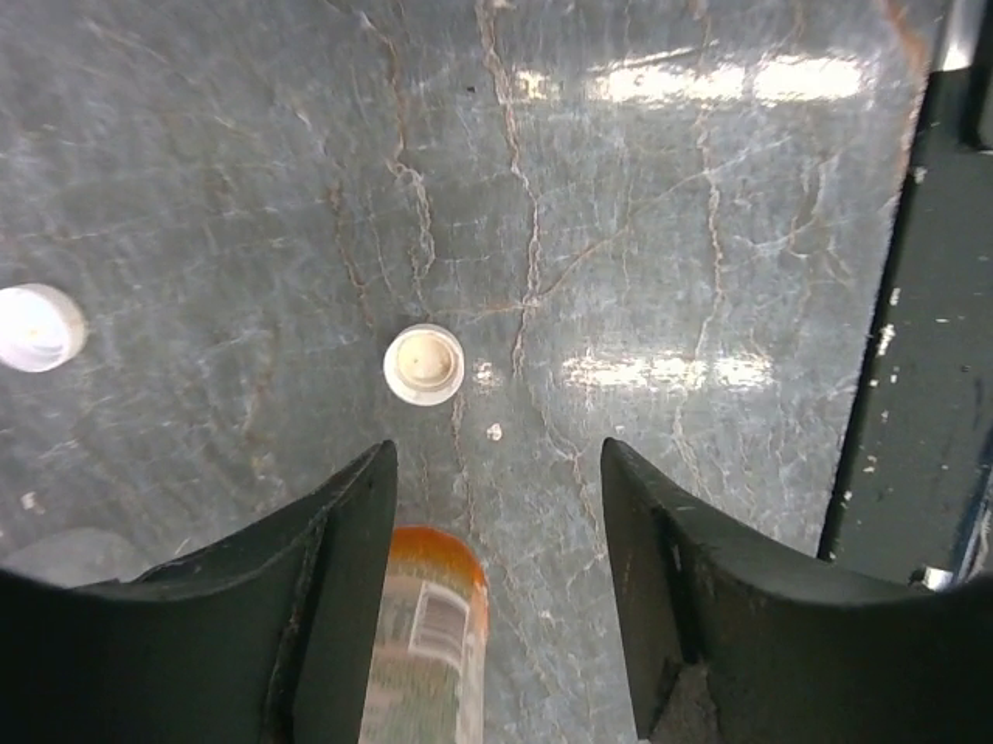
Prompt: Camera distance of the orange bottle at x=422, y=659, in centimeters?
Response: Approximately 20.4 cm

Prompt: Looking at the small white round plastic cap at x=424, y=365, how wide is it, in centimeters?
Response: Approximately 3.1 cm

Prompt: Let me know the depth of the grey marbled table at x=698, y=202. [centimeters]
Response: Approximately 22.5 cm

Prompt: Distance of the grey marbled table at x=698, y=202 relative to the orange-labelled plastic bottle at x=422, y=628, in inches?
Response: Approximately 7.2 in

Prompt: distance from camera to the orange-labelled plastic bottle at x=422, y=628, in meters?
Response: Approximately 0.213 m

